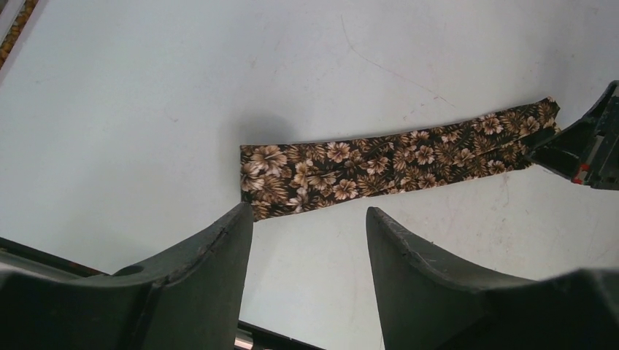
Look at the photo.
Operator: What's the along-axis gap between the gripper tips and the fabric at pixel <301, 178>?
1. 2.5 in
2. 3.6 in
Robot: 2
